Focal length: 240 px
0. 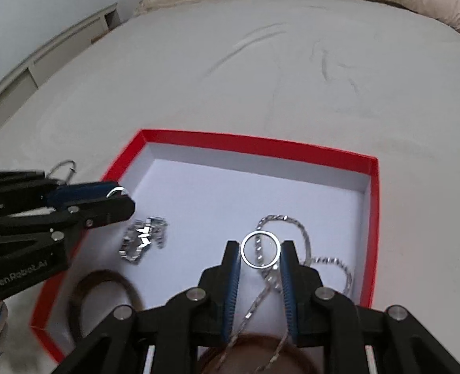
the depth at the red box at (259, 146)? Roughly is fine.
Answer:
Around 17 cm.
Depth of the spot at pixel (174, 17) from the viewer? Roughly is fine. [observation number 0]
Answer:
Looks like 75 cm.
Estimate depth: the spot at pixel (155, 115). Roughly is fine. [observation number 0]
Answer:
Around 28 cm.
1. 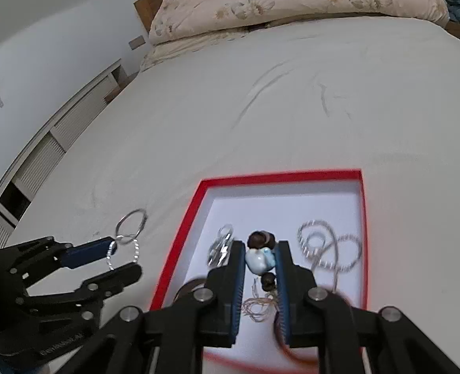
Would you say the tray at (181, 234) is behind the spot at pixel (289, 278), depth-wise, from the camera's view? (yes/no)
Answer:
Yes.
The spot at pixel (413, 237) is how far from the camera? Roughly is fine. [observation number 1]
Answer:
It's 19 cm away.
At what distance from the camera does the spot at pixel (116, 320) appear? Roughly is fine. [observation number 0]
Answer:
Estimated at 6 cm.
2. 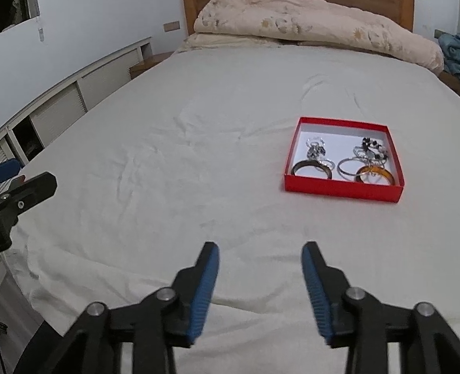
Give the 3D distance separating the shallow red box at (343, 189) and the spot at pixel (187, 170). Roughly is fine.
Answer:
The distance is about 29 cm.
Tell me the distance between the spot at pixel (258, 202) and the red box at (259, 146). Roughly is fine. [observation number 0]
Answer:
About 4 cm apart.
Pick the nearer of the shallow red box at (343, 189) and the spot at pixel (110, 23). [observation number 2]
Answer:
Should be the shallow red box at (343, 189).
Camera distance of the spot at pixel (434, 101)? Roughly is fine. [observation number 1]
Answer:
I'd estimate 29 cm.
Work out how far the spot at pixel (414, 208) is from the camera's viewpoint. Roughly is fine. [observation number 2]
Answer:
Roughly 32 cm.
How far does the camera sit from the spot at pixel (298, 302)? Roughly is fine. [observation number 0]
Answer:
Somewhere near 7 cm.
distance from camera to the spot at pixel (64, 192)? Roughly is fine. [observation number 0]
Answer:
Estimated at 13 cm.
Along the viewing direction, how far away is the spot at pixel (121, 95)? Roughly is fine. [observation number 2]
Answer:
Roughly 101 cm.
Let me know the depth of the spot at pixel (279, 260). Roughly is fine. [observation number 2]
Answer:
The depth is 30 cm.
